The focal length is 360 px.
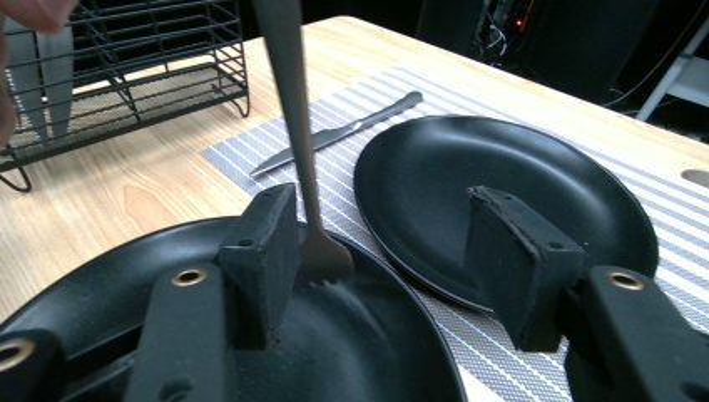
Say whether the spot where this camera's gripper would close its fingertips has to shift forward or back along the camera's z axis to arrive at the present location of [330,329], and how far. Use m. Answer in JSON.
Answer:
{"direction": "forward", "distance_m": 0.077}

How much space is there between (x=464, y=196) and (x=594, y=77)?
146.9cm

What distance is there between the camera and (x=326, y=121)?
0.374 metres

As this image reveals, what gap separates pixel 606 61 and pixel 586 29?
0.185m

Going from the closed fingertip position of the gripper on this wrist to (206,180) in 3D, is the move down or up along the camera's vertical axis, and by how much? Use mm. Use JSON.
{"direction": "up", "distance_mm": 26}

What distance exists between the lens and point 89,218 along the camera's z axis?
26.1 cm

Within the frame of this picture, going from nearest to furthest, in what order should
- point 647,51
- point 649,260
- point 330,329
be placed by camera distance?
point 330,329, point 649,260, point 647,51

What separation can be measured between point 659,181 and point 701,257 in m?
0.092

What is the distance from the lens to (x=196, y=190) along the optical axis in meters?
0.289

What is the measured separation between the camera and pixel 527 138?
0.326m

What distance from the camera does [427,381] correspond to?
163 mm

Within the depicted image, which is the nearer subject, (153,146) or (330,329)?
(330,329)

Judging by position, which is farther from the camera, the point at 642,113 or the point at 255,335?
the point at 642,113

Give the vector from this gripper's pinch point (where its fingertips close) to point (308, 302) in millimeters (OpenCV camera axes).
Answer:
(-33, 47, 87)

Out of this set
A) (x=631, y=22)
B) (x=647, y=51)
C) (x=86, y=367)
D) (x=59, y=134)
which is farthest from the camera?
(x=647, y=51)

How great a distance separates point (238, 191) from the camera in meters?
0.291

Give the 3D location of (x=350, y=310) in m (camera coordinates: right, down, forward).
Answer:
(-0.001, 0.058, 0.195)

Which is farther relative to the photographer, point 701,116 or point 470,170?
point 701,116

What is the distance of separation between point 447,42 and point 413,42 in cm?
105.3

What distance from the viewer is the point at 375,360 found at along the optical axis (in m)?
0.177

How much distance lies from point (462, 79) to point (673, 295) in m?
0.324

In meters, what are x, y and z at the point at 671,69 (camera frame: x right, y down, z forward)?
(1.172, -0.488, 1.325)

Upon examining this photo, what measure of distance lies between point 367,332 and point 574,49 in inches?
68.37

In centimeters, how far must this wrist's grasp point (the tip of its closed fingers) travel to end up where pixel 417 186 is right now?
18.7

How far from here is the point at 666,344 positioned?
0.054m

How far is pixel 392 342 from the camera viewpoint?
180mm

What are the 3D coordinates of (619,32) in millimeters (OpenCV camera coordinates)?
(943, -598, 1271)
